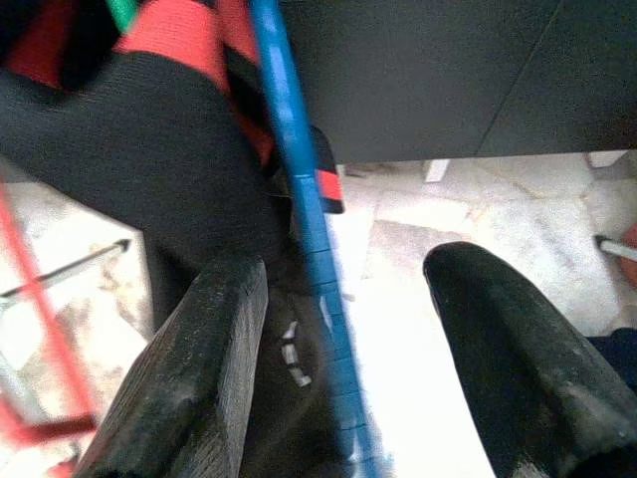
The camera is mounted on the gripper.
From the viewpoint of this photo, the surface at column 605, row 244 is 83.6 centimetres away.
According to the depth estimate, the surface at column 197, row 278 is 8.2 centimetres from the camera.
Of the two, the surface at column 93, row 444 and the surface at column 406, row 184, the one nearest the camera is the surface at column 93, row 444.
